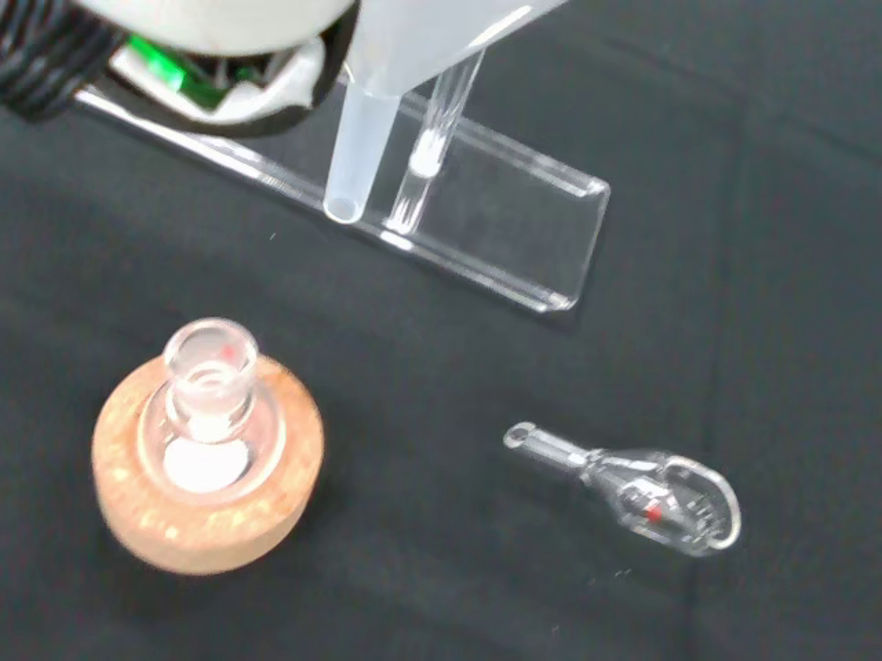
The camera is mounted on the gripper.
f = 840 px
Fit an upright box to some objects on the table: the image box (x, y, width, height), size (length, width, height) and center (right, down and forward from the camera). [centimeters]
- clear pear-shaped glass flask: [138, 318, 147, 187]; [4.8, 3.6, 8.7]; [-7.8, 3.6, 29.0] cm

